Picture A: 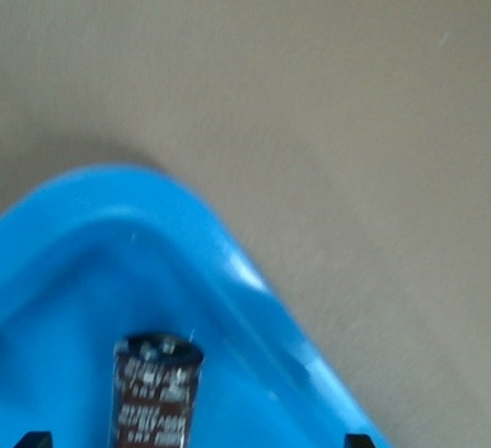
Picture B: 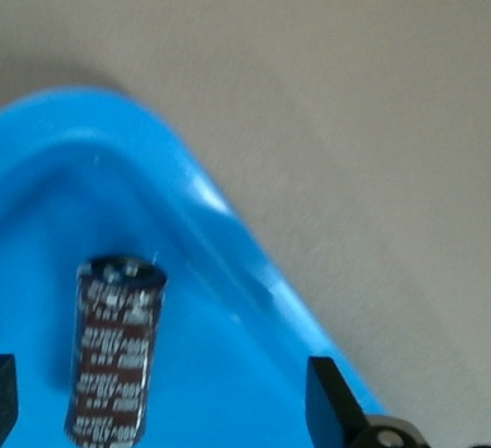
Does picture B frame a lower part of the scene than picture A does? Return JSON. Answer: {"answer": "yes"}
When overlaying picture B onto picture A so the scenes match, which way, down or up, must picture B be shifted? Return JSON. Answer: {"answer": "down"}
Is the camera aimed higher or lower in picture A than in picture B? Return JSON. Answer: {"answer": "higher"}
